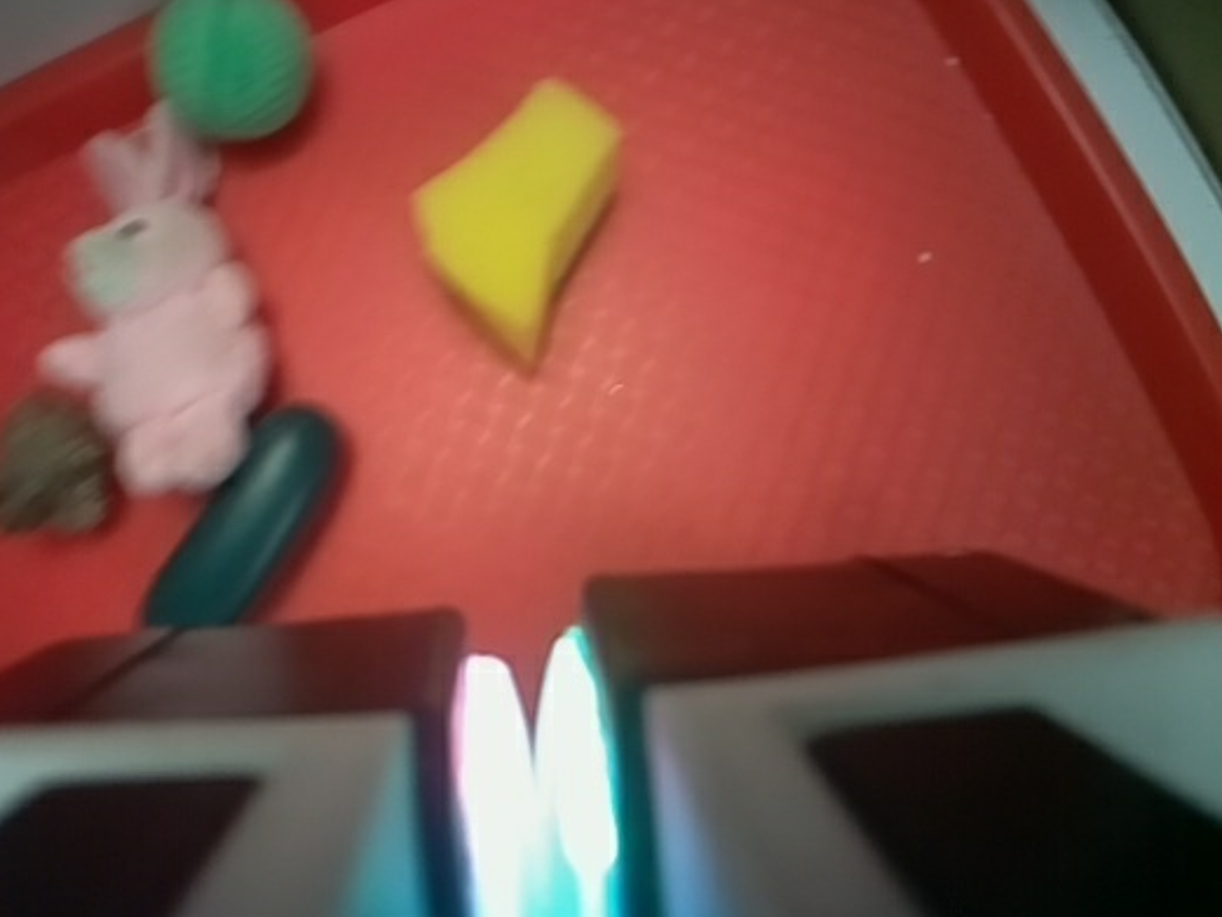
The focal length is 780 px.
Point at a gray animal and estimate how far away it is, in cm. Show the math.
Pixel: (48, 474)
Edges: (42, 392), (42, 526)
Span in the image = 526 - 392 = 134 px
Physical span ≈ 3.4 cm
Distance = focal length * physical span / span in the image = 780 * 3.4 / 134 = 19.8 cm
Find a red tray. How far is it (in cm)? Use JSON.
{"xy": [883, 310], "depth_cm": 20.3}
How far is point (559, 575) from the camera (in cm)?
19.8
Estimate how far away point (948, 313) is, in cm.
20.2
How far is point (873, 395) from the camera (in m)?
0.200
